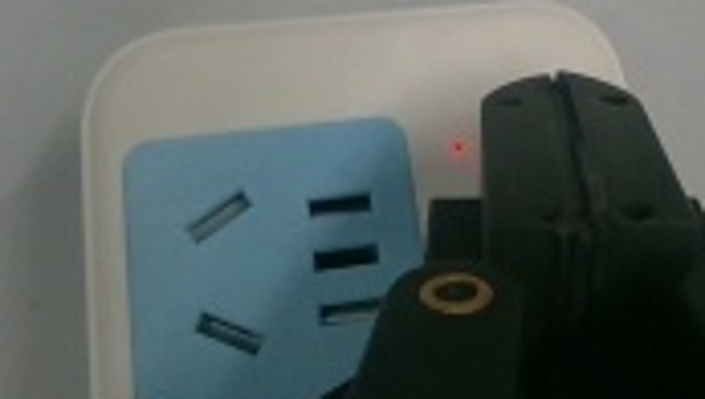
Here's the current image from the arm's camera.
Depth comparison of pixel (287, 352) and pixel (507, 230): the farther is pixel (287, 352).
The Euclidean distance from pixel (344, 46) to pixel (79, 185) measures 0.050 m.
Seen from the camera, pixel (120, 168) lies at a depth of 0.112 m.
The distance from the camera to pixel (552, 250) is 0.076 m.
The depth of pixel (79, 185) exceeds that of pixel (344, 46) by 0.025 m.
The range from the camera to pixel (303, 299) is 0.109 m.
